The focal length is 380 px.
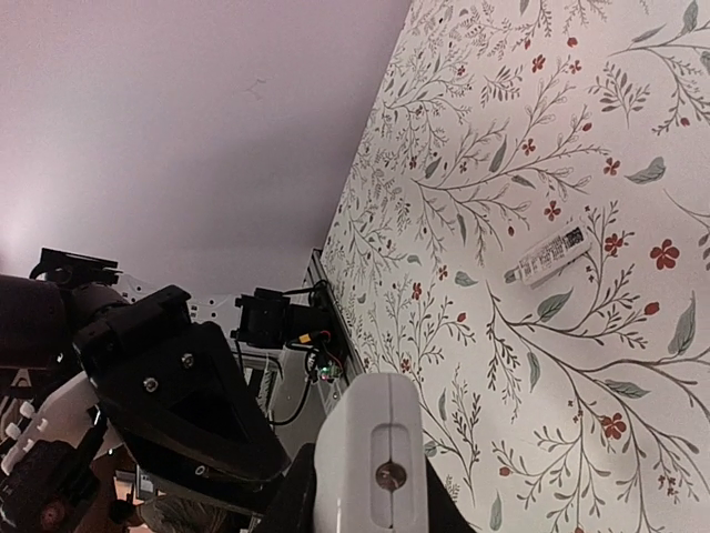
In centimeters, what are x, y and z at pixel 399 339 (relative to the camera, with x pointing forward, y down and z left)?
(39.8, 7.9, -4.6)

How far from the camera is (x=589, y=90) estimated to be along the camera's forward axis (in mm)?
213

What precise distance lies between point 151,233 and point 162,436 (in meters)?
0.661

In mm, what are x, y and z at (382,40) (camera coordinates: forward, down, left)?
(618, -416, -47)

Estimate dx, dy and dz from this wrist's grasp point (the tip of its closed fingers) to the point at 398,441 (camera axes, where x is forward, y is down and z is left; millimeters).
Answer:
(-31, -22, -6)

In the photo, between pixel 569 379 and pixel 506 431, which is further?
pixel 506 431

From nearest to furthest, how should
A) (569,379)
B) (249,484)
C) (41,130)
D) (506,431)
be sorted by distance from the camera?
(249,484) < (569,379) < (506,431) < (41,130)

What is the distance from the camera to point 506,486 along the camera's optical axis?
218 mm

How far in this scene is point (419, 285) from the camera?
0.384 m

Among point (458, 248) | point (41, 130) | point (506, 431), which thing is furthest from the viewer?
point (41, 130)

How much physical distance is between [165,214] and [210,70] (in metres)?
0.285

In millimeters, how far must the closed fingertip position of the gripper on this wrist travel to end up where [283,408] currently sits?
761

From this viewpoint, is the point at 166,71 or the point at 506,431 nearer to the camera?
the point at 506,431

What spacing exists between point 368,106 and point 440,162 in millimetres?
347

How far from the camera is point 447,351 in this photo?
1.045ft

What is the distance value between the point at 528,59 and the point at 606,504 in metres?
0.337

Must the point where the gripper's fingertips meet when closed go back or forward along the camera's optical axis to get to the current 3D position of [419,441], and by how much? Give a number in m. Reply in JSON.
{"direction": "back", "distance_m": 0.031}

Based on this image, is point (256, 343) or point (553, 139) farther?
point (256, 343)

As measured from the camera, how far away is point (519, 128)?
11.05 inches

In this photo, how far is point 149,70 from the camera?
1.773ft

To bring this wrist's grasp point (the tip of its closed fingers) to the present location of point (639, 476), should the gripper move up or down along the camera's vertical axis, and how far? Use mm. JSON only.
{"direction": "down", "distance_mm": 57}

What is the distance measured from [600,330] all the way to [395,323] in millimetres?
249

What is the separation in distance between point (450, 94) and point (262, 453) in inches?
15.82

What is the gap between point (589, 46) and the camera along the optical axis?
212 mm

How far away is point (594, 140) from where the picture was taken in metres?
0.208

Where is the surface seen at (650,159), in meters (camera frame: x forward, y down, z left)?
(0.168, -0.061, -0.170)

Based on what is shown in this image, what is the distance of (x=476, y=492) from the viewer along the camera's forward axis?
242 millimetres
